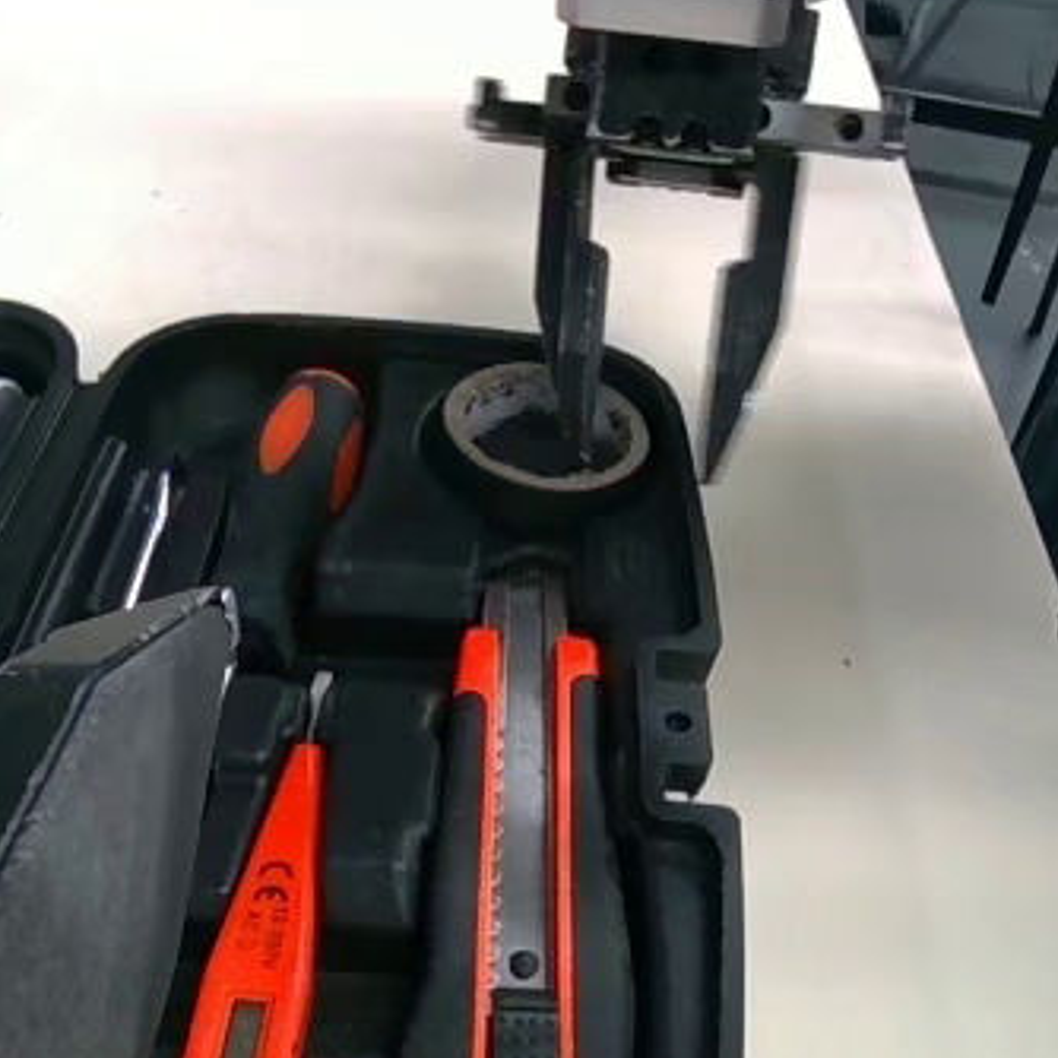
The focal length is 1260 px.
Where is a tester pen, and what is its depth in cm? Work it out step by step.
Pixel: (254, 983)
Endpoints: (201, 995), (305, 1021)
Size in the image = sqrt((305 - 201)**2 + (1021 - 995)**2) = 107 px
Physical size ~ 1.7 cm
Distance = focal length * physical size / size in the image = 1260 * 1.7 / 107 = 20.0 cm
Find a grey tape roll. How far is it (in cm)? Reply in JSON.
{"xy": [495, 426], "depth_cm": 30.5}
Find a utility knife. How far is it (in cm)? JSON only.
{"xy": [527, 888], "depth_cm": 21.6}
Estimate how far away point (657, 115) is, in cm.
24.6
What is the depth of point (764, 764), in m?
0.260
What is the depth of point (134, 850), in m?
0.079
